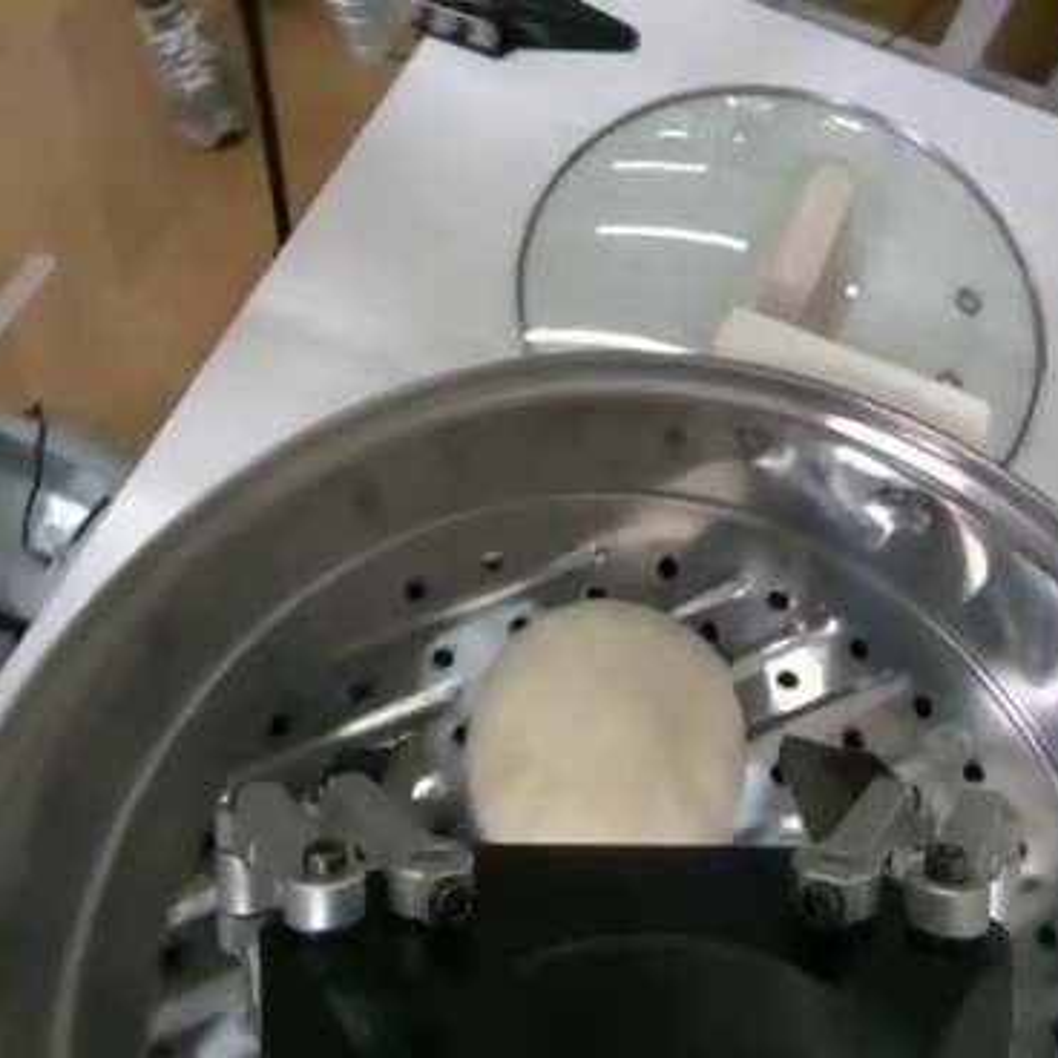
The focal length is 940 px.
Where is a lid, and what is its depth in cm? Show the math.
Pixel: (659, 214)
Edge pixels: (544, 194), (1037, 307)
Size in pixels = √((1037 − 544)² + (307 − 194)²) = 506 px
Physical size ≈ 26.8 cm
Distance = focal length × physical size ÷ size in pixels = 940 × 26.8 ÷ 506 = 49.8 cm
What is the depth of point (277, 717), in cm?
26.7
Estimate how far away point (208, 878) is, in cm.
25.0
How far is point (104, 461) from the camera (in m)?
1.030
